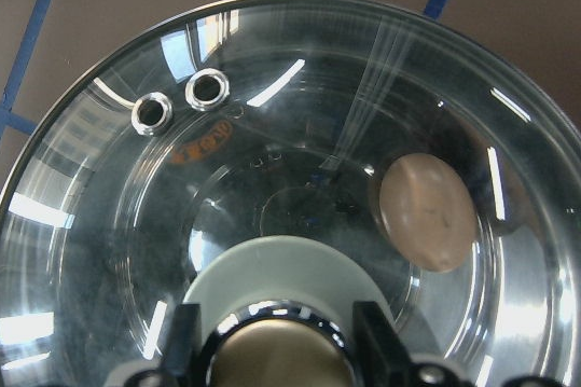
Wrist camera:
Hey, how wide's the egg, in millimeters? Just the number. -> 46
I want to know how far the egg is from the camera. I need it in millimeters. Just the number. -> 232
